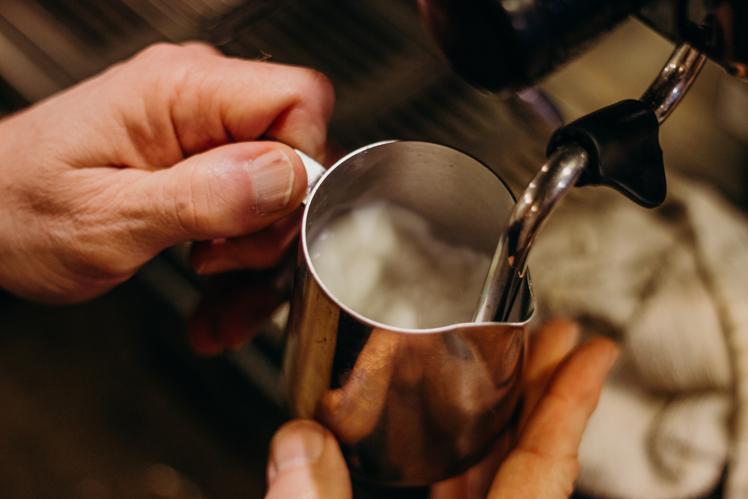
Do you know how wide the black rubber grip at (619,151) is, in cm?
3.3 cm

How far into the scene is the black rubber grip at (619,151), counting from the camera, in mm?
228 mm

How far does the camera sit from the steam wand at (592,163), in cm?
23.0 cm

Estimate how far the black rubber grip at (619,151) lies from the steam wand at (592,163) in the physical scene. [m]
0.008 m

